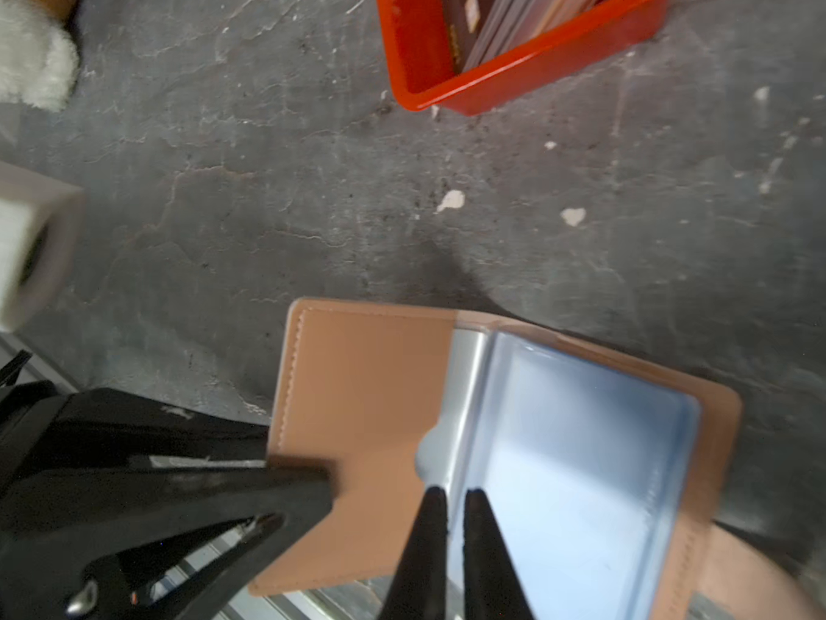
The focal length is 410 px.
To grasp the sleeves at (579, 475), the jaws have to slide right.
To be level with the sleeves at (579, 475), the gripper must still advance 1.4 in.
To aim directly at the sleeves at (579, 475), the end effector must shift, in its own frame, down.
